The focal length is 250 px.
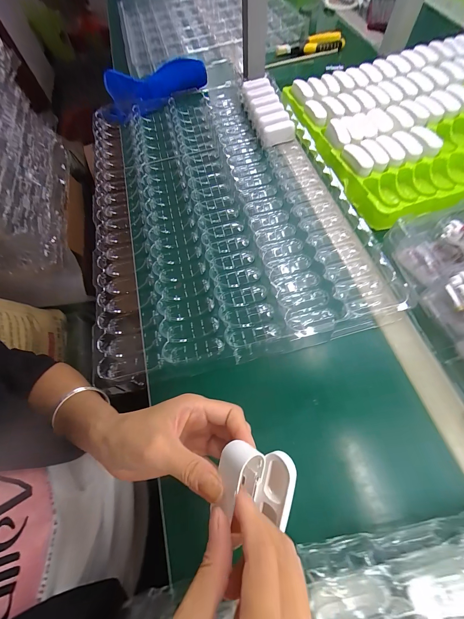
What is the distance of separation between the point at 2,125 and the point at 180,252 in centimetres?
78.1

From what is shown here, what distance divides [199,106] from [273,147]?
207mm

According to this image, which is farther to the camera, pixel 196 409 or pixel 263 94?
pixel 263 94

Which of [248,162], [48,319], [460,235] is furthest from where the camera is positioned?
[48,319]

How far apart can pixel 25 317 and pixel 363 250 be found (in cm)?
91.5

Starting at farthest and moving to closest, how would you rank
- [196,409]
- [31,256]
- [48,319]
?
1. [48,319]
2. [31,256]
3. [196,409]

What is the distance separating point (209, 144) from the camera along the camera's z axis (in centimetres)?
49.0

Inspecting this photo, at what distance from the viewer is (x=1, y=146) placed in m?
0.673

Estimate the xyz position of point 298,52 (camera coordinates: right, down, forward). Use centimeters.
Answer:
(16.2, -63.1, 61.4)

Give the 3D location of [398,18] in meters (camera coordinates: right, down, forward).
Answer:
(0.348, -0.608, 0.523)

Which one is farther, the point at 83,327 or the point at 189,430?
the point at 83,327

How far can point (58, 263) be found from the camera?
2.494ft

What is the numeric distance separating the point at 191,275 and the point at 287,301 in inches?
5.53

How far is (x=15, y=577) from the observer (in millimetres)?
189

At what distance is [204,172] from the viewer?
463mm

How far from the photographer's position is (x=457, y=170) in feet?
1.343

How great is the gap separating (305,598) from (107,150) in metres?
0.647

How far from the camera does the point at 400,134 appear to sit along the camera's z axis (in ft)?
1.395

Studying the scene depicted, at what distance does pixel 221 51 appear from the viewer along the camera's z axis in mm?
615

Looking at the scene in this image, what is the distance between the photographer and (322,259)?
1.180ft

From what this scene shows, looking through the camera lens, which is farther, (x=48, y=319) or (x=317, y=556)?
(x=48, y=319)

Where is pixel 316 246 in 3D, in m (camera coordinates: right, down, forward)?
(0.124, -0.093, 0.369)

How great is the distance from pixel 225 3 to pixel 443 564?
1.058m
